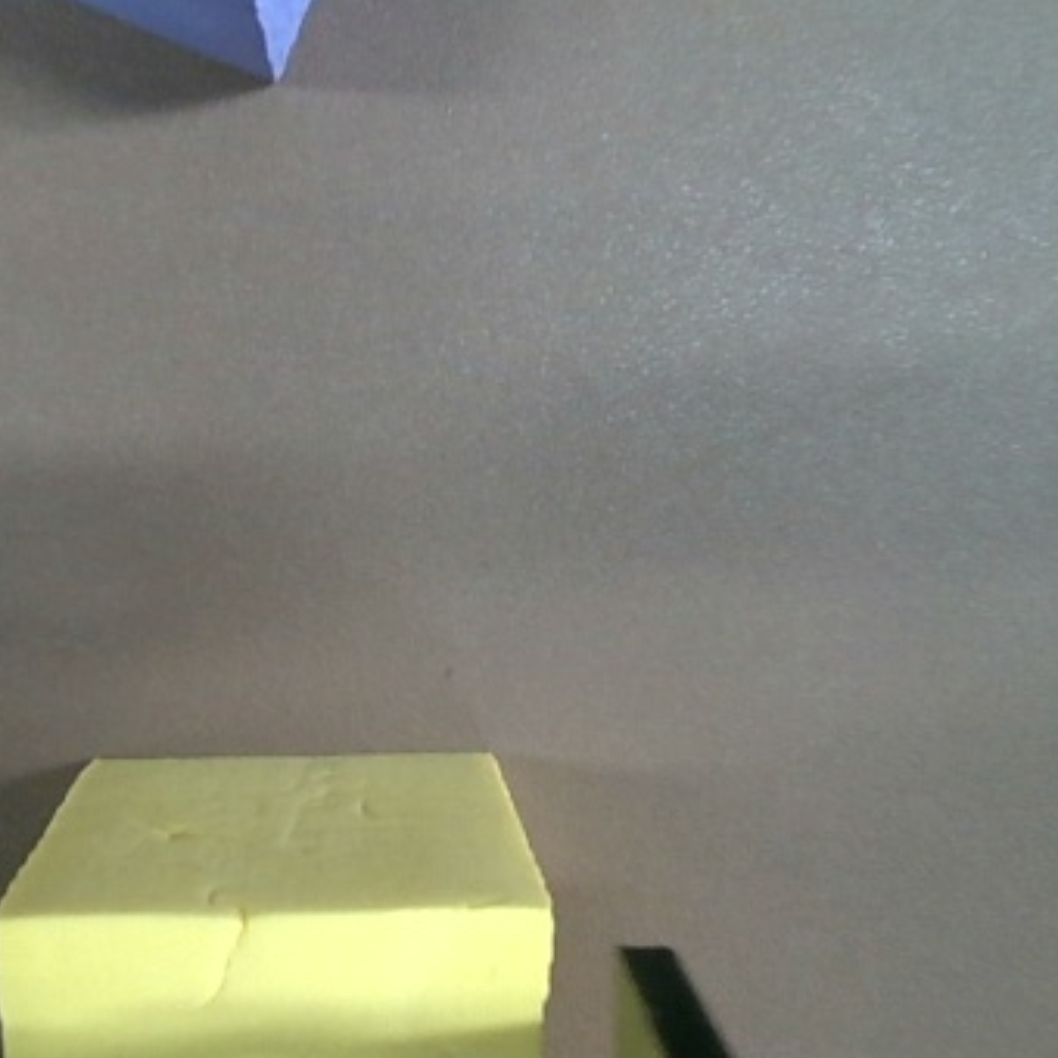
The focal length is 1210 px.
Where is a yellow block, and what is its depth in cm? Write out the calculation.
Pixel: (272, 969)
Edges: (2, 1022), (540, 1018)
Span in the image = sqrt((540 - 2)^2 + (1022 - 1018)^2) = 538 px
Actual span ≈ 5.8 cm
Depth = focal length * actual span / span in the image = 1210 * 5.8 / 538 = 13.0 cm
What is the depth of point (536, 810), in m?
0.187
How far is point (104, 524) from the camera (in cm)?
18.0
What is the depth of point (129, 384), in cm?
17.8
